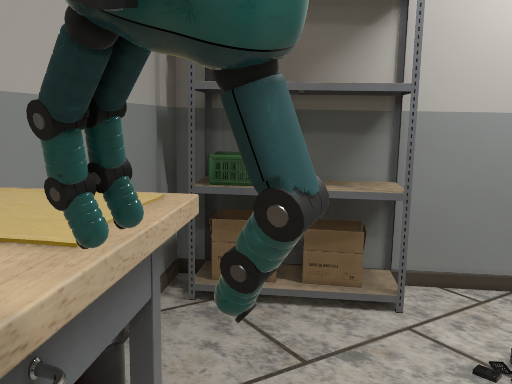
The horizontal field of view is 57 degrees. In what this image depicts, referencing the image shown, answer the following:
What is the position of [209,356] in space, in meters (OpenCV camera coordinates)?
(-0.204, 0.723, 2.055)

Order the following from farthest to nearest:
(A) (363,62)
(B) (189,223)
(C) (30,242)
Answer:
(A) (363,62) > (B) (189,223) > (C) (30,242)

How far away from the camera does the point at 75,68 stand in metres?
0.17

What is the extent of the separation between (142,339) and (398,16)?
2.57m

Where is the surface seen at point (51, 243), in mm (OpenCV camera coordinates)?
(-214, 54, 488)

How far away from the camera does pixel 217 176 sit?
2861mm

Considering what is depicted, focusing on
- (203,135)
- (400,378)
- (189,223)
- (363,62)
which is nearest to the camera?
(400,378)

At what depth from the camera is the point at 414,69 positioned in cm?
235.9

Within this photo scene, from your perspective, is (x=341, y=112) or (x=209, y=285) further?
(x=341, y=112)

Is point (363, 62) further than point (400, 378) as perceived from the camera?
Yes

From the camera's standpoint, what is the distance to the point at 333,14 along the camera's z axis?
2804mm

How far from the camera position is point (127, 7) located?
13.3 cm

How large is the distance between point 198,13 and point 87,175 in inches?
4.36

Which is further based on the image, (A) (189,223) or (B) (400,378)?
(A) (189,223)

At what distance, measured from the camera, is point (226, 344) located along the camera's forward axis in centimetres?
216.7

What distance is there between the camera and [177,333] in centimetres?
226.9

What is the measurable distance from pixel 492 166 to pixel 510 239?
18.54 inches

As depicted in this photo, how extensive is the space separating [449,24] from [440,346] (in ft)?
5.94

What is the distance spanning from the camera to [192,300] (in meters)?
2.68

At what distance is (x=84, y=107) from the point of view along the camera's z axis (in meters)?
0.19

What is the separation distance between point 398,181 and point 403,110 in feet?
1.43

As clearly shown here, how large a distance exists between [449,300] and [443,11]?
1695 millimetres

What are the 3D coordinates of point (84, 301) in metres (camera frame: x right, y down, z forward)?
(-0.154, 0.098, 0.419)
